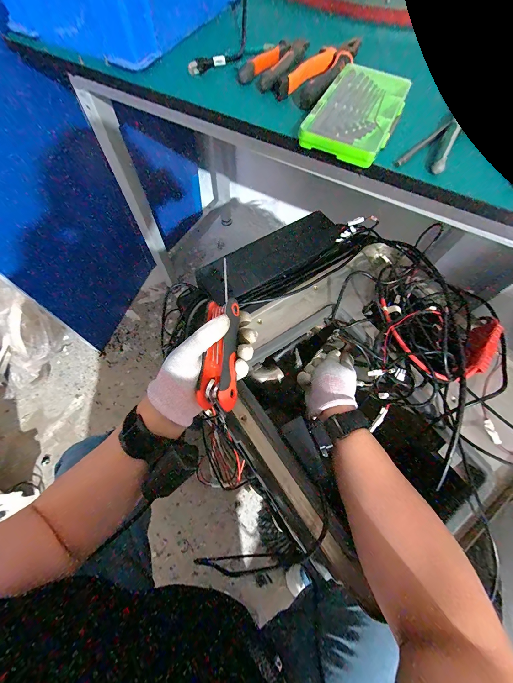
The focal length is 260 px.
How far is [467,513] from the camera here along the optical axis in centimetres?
29.7

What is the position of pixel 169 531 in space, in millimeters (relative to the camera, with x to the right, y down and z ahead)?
(-254, 554, 770)

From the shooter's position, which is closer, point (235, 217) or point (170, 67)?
point (170, 67)

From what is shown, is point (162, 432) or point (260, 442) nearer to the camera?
point (162, 432)

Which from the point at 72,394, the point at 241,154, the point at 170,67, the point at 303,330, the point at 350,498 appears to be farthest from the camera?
the point at 241,154

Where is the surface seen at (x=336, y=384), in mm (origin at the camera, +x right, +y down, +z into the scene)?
(102, 55, 336)

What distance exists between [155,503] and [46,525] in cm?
60.5

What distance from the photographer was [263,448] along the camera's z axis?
0.330m

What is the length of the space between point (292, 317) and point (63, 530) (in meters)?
0.369

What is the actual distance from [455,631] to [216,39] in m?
0.822

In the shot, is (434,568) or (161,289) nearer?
(434,568)

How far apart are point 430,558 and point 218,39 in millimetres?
789

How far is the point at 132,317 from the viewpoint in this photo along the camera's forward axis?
103.8 centimetres

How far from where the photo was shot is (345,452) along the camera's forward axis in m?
0.296

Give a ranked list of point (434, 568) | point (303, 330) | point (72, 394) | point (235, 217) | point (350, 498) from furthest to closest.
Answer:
point (235, 217) → point (72, 394) → point (303, 330) → point (350, 498) → point (434, 568)

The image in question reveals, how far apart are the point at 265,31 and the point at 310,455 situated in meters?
0.739

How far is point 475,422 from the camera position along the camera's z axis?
356 millimetres

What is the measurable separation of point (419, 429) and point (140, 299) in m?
1.020

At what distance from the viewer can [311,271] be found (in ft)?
1.431

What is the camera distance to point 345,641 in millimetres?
337

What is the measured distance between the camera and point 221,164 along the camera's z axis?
3.462 feet

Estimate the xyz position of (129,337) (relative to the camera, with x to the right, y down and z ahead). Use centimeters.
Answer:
(-48.7, -1.7, 100.9)

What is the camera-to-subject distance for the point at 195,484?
0.831 meters
